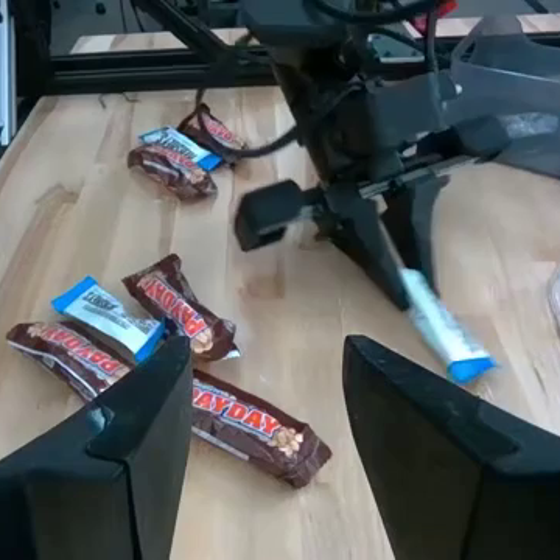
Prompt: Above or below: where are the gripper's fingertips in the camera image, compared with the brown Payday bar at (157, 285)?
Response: below

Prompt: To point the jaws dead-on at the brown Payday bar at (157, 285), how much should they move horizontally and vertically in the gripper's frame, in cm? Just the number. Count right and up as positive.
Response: [-5.9, -6.6]

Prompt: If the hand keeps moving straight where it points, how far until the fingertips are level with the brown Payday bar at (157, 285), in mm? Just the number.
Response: 212

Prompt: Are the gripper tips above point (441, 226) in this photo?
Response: no

